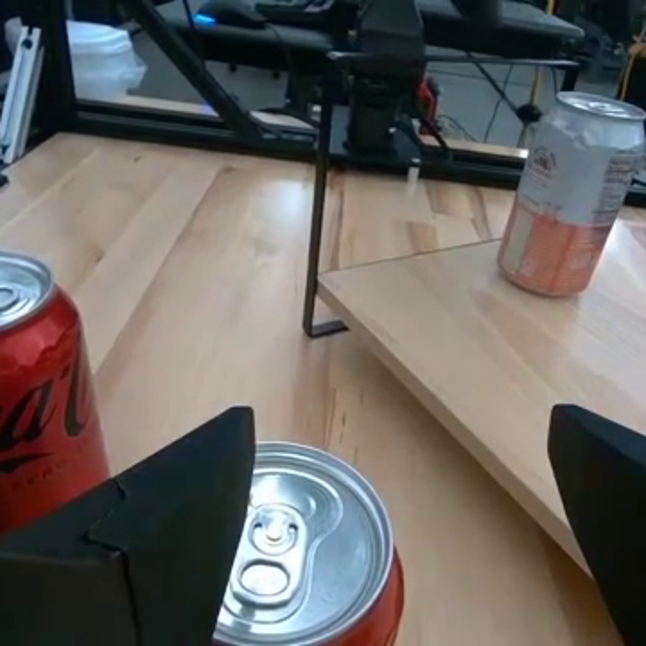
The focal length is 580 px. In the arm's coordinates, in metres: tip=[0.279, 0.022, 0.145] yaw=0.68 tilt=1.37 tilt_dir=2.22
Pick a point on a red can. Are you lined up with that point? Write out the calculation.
Red can: pixel (296, 549)
Spot straight below the gripper: (381, 554)
Error right in the picture ≈ -0.019 m
Error up in the picture ≈ 0.000 m
Picture right, in the arm's axes = (cos(yaw), sin(yaw)) = (cos(0.68), sin(0.68)) = (0.778, 0.629)
Picture up, in the arm's axes = (-sin(yaw), cos(yaw)) = (-0.629, 0.778)
Move = error right × picture right + error up × picture up = -0.019 × (0.778, 0.629) + 0.000 × (-0.629, 0.778) = (-0.015, -0.012) m
New position = tip + move = (0.279, 0.022) + (-0.015, -0.012) = (0.264, 0.010) m
Length of the move = √((-0.015)² + (-0.012)²) = 0.019 m
Lined up (within 0.02 m)? 0.019 < 0.02, so yes
